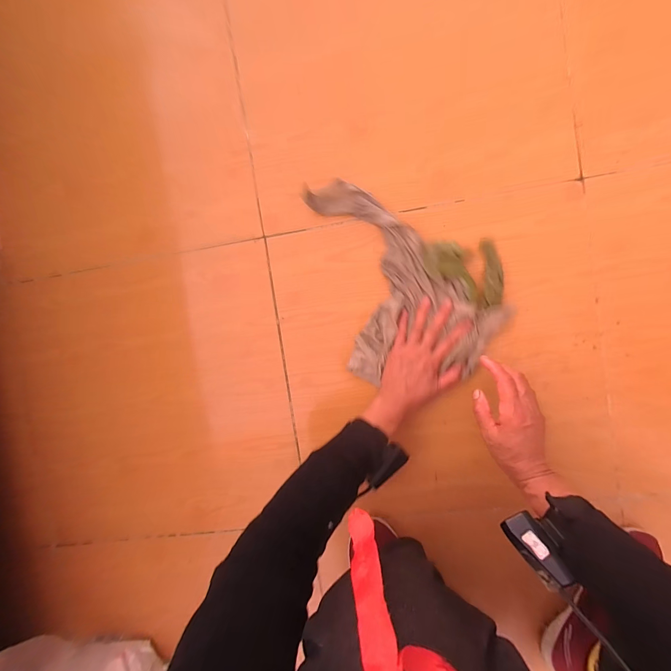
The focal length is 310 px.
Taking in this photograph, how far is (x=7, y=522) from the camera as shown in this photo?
0.61 metres

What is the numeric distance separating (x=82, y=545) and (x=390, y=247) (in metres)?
0.79

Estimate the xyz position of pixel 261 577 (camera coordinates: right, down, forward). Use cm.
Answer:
(-7.2, 23.4, 29.6)

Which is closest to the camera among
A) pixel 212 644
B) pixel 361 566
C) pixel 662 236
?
pixel 361 566

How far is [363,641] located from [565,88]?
2.262 feet

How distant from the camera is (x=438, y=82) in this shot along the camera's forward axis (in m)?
0.45

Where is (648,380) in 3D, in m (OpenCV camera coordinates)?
(0.477, 0.069, 0.466)

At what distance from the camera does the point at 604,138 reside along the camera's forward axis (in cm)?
45.9

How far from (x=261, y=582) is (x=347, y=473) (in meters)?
0.14

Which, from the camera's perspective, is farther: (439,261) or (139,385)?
(139,385)

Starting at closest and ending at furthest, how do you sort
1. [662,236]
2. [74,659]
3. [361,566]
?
[361,566], [662,236], [74,659]

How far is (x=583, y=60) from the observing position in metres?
0.46

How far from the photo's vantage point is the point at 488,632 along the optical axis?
22.3cm

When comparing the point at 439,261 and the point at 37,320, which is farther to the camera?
the point at 37,320

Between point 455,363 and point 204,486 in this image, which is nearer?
point 455,363

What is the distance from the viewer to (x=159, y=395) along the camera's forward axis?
553 millimetres

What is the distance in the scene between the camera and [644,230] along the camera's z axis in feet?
1.50

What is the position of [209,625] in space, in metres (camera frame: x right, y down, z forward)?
(-0.107, 0.247, 0.260)

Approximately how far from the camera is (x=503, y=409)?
15.34 inches

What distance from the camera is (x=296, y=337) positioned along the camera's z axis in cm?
52.3

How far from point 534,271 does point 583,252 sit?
75 mm

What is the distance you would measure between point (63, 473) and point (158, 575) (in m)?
0.26

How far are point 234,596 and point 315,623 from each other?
9.1cm
